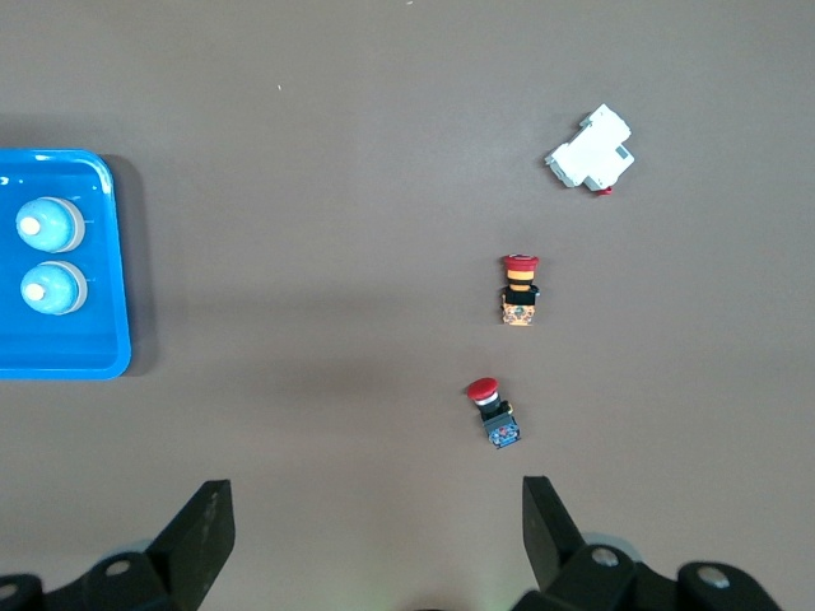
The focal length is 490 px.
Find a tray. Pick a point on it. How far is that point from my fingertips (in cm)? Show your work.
Where the fingertips would meet: at (378, 486), depth ≈ 16.4 cm
Tray: at (83, 344), depth ≈ 60.2 cm
Forward = object depth − fingertip depth = 60.2 − 16.4 = 43.8 cm
Right of the fingertips ≈ -39.2 cm
Down from the fingertips ≈ -1.4 cm
Total distance = √(forward² + right² + down²) = √(43.8² + (-39.2)² + (-1.4)²) = 58.8 cm
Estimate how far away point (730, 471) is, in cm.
60.4
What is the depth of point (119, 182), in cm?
56.8
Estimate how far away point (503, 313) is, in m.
0.576
